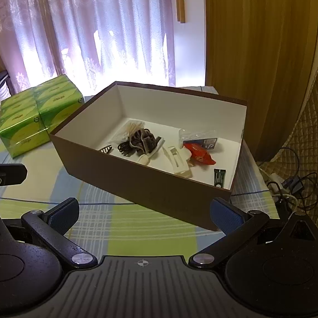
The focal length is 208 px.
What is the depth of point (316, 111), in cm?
56.9
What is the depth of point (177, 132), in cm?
52.2
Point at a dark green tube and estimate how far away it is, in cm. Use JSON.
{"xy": [219, 177], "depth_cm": 38.7}
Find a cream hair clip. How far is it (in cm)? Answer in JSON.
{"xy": [178, 161], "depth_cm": 42.1}
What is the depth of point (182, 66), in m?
1.117
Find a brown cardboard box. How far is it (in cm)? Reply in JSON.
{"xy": [143, 182], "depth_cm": 31.5}
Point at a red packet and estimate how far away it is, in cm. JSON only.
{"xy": [199, 154], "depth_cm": 39.7}
